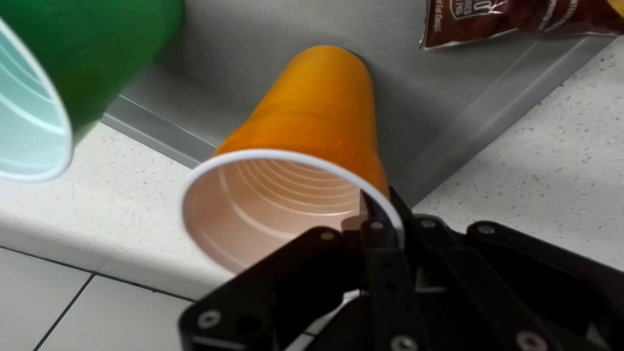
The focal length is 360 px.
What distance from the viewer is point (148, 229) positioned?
0.379m

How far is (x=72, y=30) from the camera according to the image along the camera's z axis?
0.127 metres

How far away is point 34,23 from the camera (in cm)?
11.3

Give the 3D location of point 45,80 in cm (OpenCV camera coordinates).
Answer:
(-8.7, -2.9, 11.4)

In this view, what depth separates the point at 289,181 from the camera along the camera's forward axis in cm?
20.6

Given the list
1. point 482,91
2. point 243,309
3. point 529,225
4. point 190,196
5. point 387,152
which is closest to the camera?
point 243,309

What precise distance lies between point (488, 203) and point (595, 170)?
0.068 metres

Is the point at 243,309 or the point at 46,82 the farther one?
the point at 46,82

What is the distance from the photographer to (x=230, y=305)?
88 millimetres

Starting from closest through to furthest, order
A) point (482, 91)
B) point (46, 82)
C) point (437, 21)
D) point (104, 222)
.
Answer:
point (46, 82)
point (437, 21)
point (482, 91)
point (104, 222)

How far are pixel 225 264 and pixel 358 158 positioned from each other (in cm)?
8.5

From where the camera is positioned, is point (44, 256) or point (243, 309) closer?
point (243, 309)

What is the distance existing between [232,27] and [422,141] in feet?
0.468

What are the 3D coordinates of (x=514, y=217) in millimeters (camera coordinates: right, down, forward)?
(152, 35, 273)

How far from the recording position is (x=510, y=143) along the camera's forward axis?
0.763 feet

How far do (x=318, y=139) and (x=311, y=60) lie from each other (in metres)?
0.087

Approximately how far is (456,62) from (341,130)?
0.108 meters

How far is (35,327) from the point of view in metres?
0.410

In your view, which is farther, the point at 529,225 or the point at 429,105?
the point at 529,225

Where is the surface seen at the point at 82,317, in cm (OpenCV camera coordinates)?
(-27.9, 17.5, 42.6)

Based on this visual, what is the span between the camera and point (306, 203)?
0.203m

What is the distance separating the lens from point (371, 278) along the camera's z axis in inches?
3.52

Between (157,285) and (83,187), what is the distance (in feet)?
0.551
